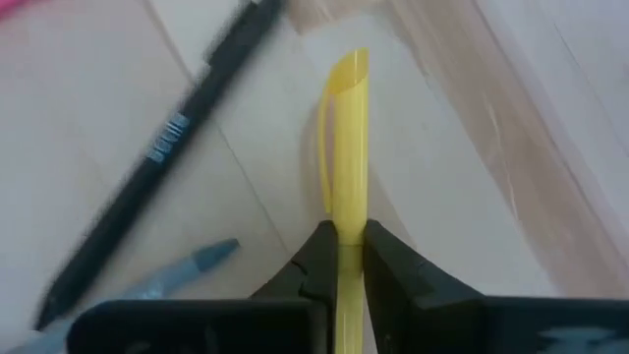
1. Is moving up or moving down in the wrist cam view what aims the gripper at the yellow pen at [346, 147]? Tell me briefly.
I'd say up.
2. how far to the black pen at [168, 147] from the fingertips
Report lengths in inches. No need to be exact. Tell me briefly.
About 3 inches straight-line.
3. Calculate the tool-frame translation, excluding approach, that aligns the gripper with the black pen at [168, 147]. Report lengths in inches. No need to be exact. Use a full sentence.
It's 2 inches left and 1 inch up in the gripper's frame.
